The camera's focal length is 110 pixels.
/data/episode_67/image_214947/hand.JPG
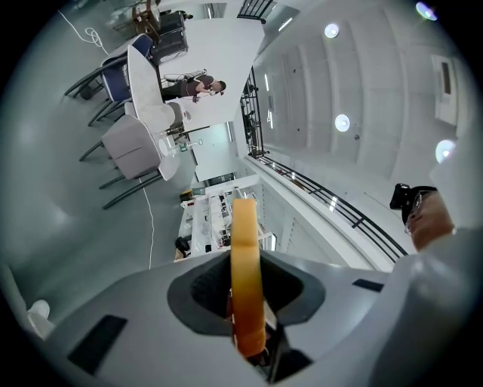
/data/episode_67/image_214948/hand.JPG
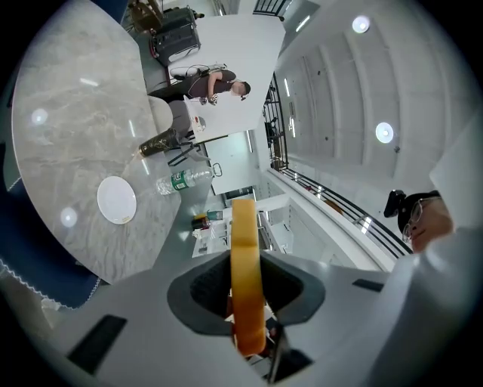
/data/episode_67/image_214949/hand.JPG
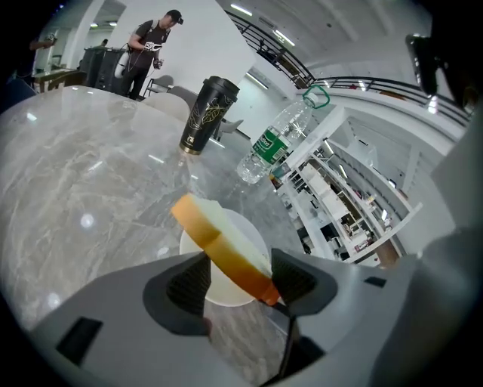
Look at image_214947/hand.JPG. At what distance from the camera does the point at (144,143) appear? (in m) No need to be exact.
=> 0.5m
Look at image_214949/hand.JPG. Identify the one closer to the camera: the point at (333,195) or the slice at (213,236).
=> The slice at (213,236)
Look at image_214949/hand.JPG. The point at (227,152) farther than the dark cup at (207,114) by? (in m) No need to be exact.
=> 0.2m
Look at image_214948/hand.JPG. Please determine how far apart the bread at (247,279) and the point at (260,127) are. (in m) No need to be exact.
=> 4.7m
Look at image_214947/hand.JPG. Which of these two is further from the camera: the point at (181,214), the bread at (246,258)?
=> The point at (181,214)
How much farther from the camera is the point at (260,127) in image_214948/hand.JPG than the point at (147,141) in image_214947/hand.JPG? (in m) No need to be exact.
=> 3.4m
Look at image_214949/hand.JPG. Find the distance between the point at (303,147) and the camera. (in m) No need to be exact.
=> 2.1m
